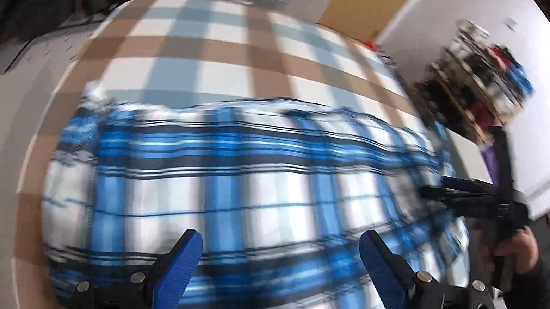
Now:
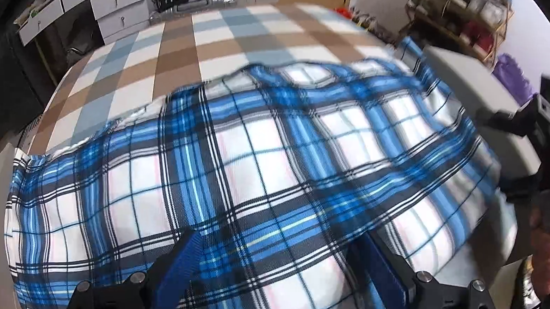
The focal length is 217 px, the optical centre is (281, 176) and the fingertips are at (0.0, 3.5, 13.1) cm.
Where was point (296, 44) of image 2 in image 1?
[363, 91]
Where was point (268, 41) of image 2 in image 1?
[343, 79]
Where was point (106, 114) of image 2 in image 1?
[191, 84]
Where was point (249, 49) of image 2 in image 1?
[330, 82]
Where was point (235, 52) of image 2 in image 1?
[318, 79]
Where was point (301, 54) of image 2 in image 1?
[368, 105]
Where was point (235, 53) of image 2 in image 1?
[318, 80]
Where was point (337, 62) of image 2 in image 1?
[390, 125]
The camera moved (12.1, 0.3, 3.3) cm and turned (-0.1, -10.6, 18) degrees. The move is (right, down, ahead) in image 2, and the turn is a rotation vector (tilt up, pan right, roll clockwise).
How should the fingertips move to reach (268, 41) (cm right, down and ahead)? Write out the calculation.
In image 1: (343, 79)
Lens distortion: too large to triangulate
Depth by eye ≈ 26.7 cm
Right of the camera ≈ -1.9 cm
Down from the camera ≈ -19.3 cm
From the fingertips = (right, down, depth) - fingertips = (-1.9, -19.3, 26.7) - (0.0, 3.5, 13.1) = (-1.9, -22.8, 13.6) cm
Is that point where the fingertips would close? no
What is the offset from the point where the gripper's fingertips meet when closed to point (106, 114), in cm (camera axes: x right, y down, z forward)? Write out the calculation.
In image 1: (191, 84)
Lens distortion: too large to triangulate
Depth by eye ≈ 18.3 cm
Right of the camera ≈ -20.3 cm
Down from the camera ≈ -7.2 cm
From the fingertips = (right, down, depth) - fingertips = (-20.3, -7.2, 18.3) - (0.0, 3.5, 13.1) = (-20.3, -10.7, 5.2) cm
Is that point where the fingertips would close? no
